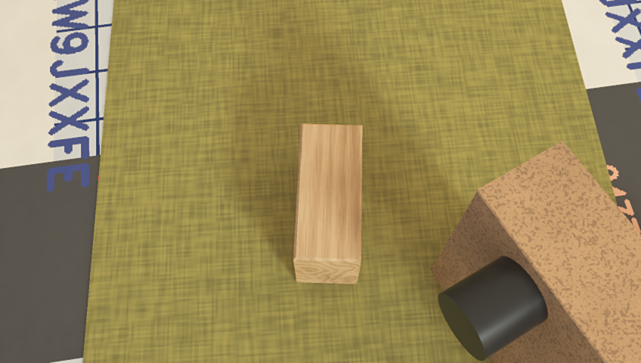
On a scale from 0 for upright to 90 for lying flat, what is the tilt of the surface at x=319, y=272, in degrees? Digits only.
0
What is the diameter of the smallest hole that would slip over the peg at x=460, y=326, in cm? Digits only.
2.5
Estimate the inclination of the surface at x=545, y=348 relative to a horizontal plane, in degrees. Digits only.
90
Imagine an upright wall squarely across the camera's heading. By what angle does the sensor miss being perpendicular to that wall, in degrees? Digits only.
24
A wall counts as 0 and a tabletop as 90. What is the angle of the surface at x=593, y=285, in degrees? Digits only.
90
